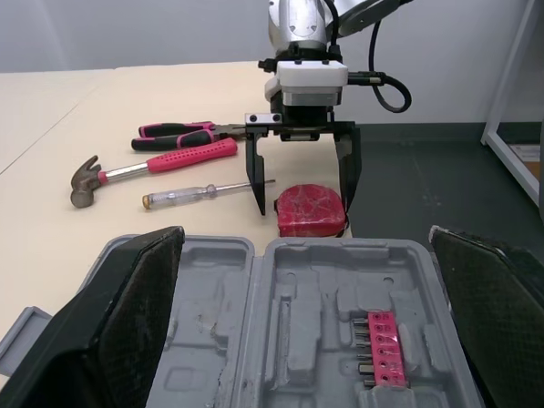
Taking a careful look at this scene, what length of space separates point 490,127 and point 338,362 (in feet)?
5.853

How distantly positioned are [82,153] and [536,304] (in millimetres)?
469

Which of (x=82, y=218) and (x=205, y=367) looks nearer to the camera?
(x=205, y=367)

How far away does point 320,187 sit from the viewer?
32.3 cm

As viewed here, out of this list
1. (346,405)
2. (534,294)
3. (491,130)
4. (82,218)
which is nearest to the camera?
(534,294)

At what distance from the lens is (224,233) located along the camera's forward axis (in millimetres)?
315

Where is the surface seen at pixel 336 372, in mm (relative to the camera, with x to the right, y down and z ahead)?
(38, 98, 207)

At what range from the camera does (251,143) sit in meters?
0.300

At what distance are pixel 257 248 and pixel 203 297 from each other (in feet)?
0.221

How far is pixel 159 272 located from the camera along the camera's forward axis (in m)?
0.081

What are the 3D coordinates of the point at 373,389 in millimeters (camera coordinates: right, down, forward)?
(54, 98, 187)

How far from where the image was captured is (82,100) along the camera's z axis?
55.7 centimetres

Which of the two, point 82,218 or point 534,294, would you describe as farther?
point 82,218

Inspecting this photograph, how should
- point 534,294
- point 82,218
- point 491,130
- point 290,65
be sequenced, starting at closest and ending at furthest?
point 534,294, point 290,65, point 82,218, point 491,130

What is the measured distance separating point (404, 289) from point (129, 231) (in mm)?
235

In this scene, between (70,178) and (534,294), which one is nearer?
(534,294)

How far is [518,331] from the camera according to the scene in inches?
2.55

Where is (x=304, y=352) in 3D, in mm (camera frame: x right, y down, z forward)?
(19, 86, 206)

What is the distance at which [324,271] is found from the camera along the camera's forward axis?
0.263 m

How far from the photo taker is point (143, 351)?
0.070 m

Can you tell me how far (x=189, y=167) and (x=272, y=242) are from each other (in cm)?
17.5

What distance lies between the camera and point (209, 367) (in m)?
0.213

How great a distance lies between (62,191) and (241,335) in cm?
27.5
